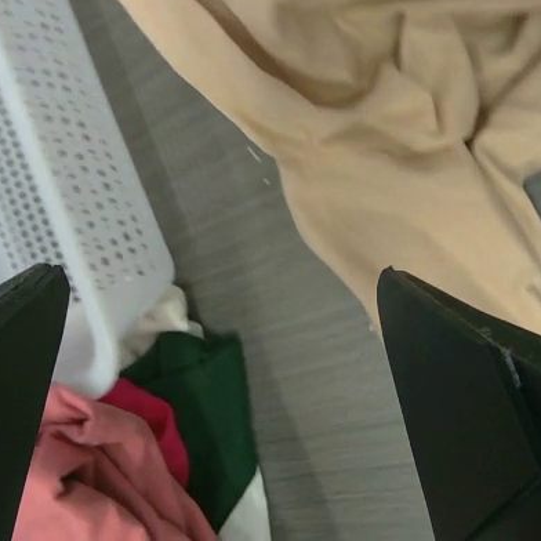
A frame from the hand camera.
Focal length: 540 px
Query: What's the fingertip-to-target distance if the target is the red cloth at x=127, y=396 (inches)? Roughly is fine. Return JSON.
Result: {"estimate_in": 9}
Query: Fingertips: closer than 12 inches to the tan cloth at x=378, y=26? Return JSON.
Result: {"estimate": true}
